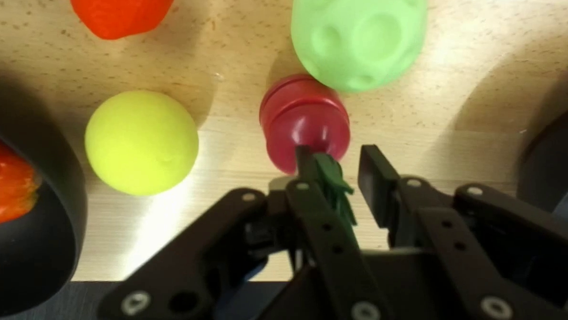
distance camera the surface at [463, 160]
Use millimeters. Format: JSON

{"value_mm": 260}

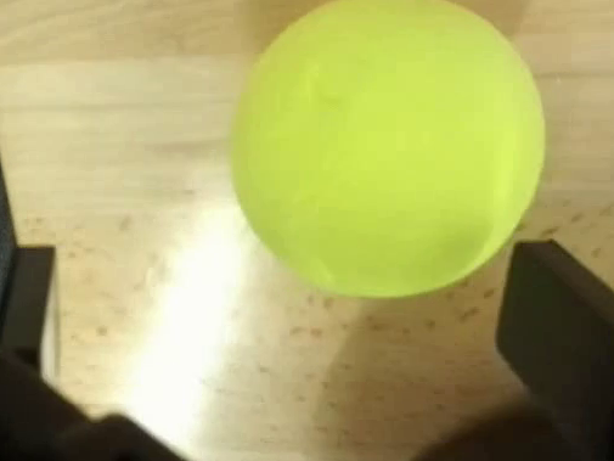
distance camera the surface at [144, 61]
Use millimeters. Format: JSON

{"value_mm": 206}

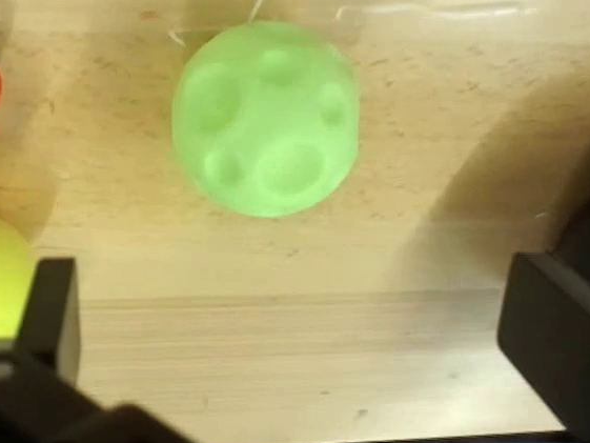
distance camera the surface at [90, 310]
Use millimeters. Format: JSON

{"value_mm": 334}

